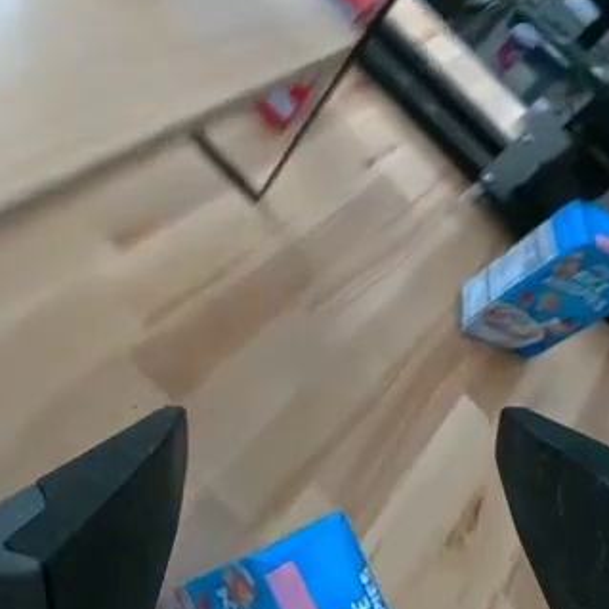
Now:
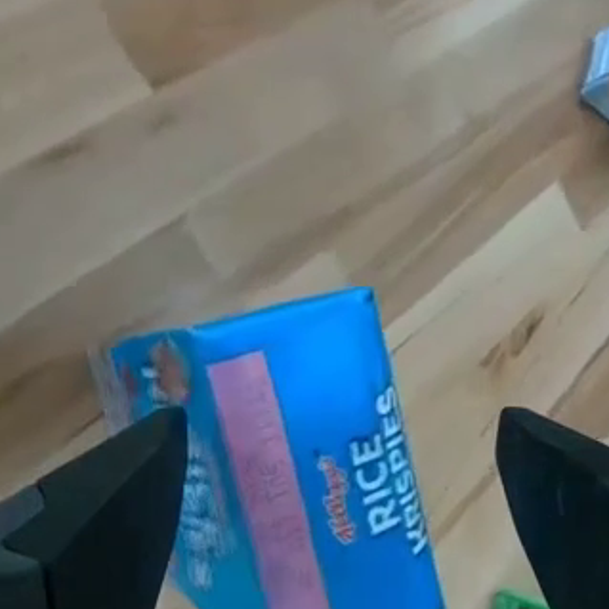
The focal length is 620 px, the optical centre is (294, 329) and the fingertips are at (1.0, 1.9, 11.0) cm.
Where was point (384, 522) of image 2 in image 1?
out of view
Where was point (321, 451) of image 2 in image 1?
out of view
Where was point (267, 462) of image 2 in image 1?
out of view
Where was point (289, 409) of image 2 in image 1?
[314, 592]
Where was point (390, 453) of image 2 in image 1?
[374, 605]
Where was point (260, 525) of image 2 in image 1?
out of view
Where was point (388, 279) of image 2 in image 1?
[360, 495]
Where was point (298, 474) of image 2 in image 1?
out of view
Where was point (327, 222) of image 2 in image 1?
[310, 461]
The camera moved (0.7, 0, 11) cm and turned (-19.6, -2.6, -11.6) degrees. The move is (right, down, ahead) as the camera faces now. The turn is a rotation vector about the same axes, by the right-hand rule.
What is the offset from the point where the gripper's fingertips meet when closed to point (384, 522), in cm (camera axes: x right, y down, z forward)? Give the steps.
Match in image 1: out of view, so can't triangulate
Depth by eye: about 12.0 cm
Right of the camera = (x - centre x) * depth / focal length = (384 - 294) * 12.0 / 620 = 1.7 cm
Down from the camera = (y - centre y) * depth / focal length = (522 - 329) * 12.0 / 620 = 3.7 cm
Offset = (right, down, depth) - fingertips = (1.7, 3.7, 12.0) - (1.0, 1.9, 11.0) = (0.7, 1.8, 1.0) cm
Between the fingers? no
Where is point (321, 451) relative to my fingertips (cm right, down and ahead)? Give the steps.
Match in image 1: out of view, so can't triangulate
Depth by eye: about 11.5 cm
Right of the camera = (x - centre x) * depth / focal length = (321 - 294) * 11.5 / 620 = 0.5 cm
Down from the camera = (y - centre y) * depth / focal length = (451 - 329) * 11.5 / 620 = 2.3 cm
Offset = (right, down, depth) - fingertips = (0.5, 2.3, 11.5) - (1.0, 1.9, 11.0) = (-0.5, 0.4, 0.5) cm
Between the fingers? yes
